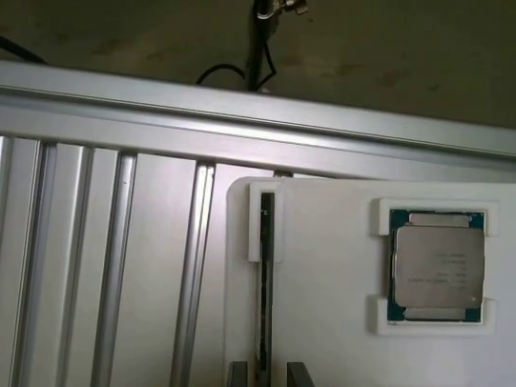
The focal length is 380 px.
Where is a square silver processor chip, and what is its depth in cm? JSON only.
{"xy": [439, 261], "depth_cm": 17.2}
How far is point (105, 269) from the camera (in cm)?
19.0
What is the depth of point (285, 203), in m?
0.185
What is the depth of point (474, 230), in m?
0.173
